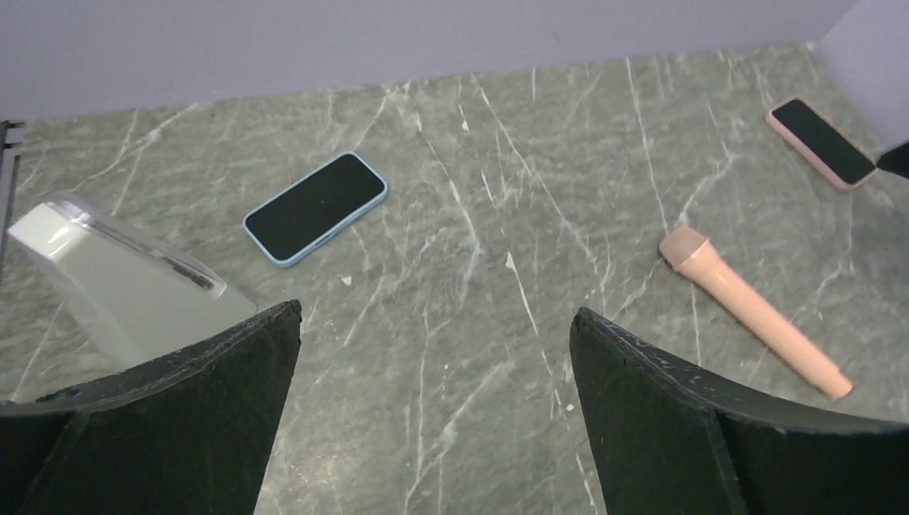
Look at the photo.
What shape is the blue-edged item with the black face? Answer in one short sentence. It is a flat rectangle with rounded corners.
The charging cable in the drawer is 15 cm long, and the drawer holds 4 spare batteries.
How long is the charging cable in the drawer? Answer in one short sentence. The charging cable is 15 cm long.
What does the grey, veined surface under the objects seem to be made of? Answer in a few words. Marble or marble-look material
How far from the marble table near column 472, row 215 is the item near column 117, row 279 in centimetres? 34.4cm
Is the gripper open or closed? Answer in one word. Open
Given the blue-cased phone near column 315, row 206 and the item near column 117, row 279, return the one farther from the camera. the blue-cased phone
